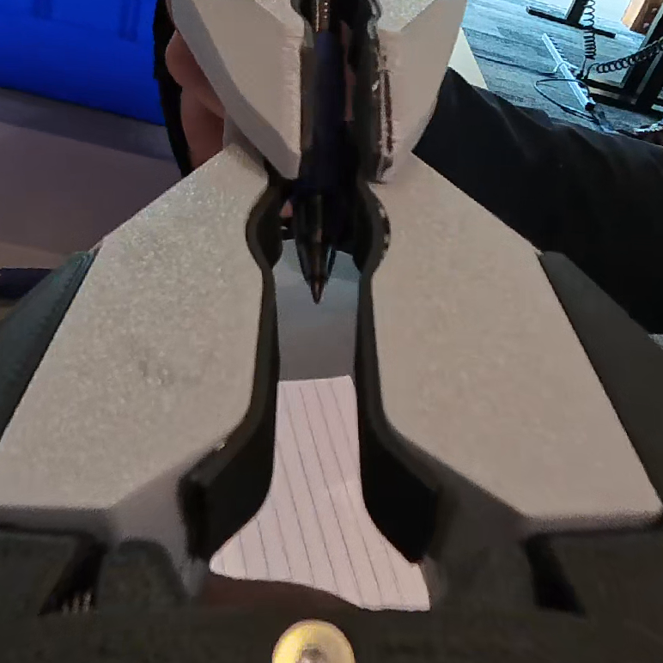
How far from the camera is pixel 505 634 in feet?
0.190

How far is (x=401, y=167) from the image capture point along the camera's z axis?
0.110m

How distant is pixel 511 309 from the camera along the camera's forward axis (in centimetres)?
8.8

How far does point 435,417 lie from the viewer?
0.076 m

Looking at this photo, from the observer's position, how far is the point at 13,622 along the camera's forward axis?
61 millimetres

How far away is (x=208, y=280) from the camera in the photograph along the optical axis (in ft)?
0.299

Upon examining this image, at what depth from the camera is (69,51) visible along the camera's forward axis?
35.6cm

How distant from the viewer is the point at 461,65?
0.610 m

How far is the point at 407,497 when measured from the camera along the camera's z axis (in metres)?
0.077
